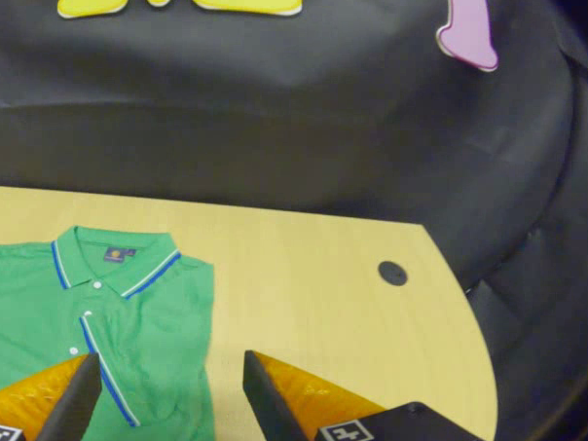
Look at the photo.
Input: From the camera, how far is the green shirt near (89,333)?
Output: roughly 25.6 centimeters
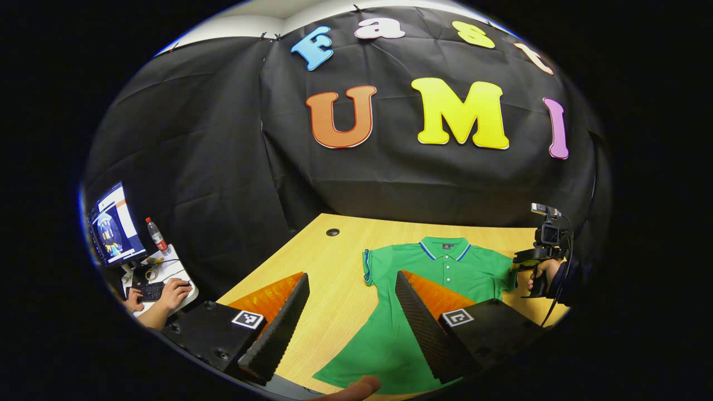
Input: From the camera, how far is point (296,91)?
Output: roughly 67.5 centimeters
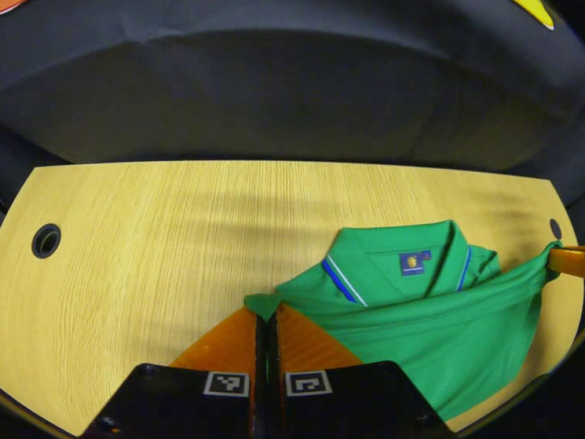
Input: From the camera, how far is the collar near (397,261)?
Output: roughly 22.6 centimeters
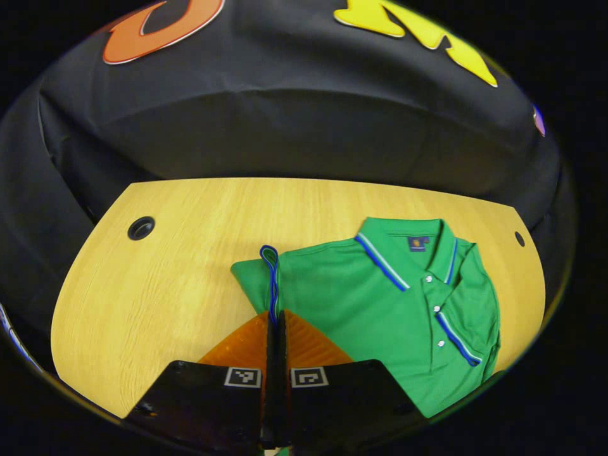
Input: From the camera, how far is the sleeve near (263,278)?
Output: roughly 20.8 centimeters
